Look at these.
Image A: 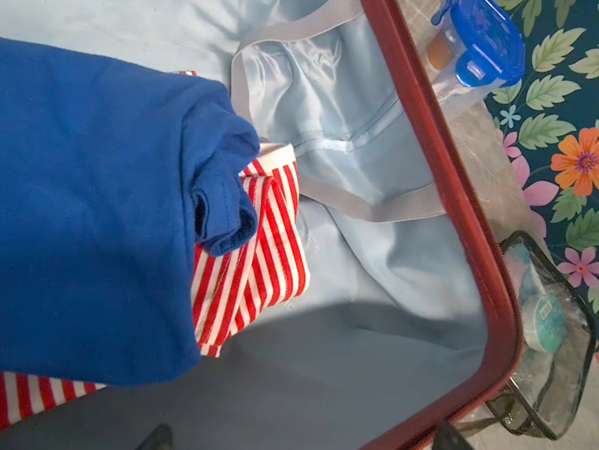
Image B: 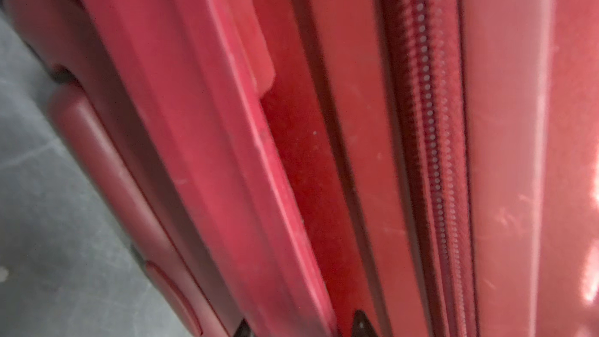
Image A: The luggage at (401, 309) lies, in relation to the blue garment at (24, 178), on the right side of it in the image.
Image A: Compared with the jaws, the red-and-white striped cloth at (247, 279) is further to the left in the image.
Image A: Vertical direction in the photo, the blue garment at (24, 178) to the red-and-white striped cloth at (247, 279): down.
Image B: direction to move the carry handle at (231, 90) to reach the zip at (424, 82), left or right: right
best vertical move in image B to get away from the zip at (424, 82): down
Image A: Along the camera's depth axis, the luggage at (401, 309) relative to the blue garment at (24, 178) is farther.
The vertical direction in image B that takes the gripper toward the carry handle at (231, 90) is up.
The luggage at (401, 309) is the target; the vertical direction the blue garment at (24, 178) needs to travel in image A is down.
